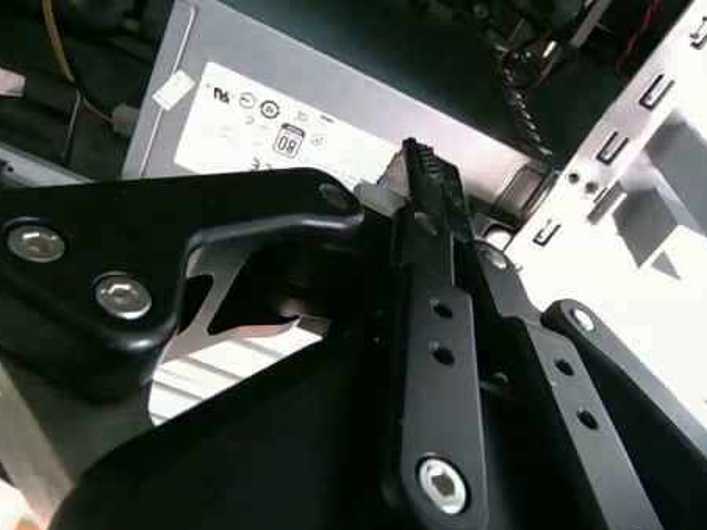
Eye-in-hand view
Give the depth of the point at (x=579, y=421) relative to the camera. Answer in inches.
Approx. 3.5 inches.
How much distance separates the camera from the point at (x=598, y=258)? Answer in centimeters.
Approx. 42.6 centimeters.
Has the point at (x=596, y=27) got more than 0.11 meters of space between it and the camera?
Yes.
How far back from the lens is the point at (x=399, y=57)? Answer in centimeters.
Approx. 23.8 centimeters.
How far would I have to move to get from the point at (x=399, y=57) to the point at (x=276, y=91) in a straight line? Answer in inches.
Approx. 2.3 inches.
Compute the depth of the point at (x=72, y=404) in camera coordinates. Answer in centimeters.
Approx. 7.3 centimeters.
